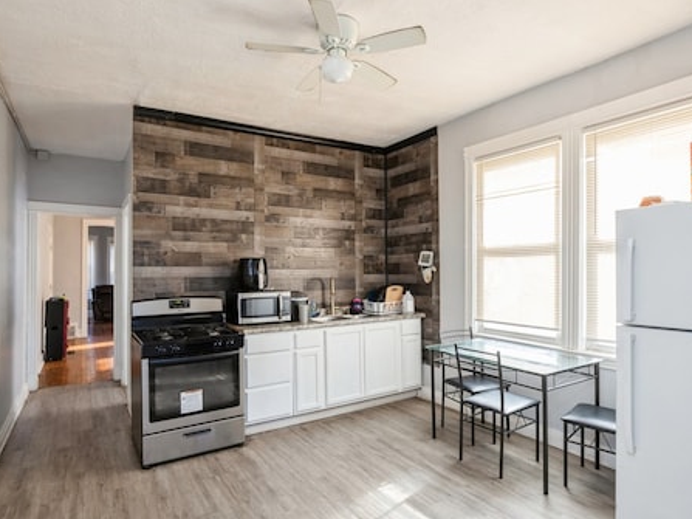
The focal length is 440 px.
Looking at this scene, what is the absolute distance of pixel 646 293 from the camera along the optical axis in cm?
215

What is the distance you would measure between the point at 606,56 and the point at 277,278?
3.22 meters

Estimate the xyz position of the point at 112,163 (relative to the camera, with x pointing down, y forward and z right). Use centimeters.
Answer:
(-118, 543, -291)

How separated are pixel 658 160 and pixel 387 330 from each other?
2.55m

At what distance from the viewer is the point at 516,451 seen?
3.24 m

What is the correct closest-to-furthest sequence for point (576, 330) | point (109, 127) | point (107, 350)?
point (576, 330)
point (109, 127)
point (107, 350)

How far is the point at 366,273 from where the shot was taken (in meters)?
5.01

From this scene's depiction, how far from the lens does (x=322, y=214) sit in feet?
15.5

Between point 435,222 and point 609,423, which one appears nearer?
point 609,423

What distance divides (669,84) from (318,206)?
304cm

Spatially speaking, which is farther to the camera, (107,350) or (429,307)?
(107,350)

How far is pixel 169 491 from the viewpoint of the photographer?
265 centimetres

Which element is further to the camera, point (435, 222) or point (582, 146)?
point (435, 222)

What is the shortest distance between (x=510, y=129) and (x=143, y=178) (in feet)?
10.4

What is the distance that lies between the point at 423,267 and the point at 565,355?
1713 millimetres

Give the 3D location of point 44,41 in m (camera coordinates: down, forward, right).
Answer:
(-1.35, 2.74, -1.87)

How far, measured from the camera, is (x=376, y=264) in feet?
16.7

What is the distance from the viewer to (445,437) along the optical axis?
3.50 meters

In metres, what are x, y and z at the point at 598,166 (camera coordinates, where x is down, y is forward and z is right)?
(-0.66, 3.20, 1.81)

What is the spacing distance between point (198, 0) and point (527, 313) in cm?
320

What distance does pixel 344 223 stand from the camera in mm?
4880

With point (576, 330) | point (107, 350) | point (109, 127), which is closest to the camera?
point (576, 330)

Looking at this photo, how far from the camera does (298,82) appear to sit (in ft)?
11.1
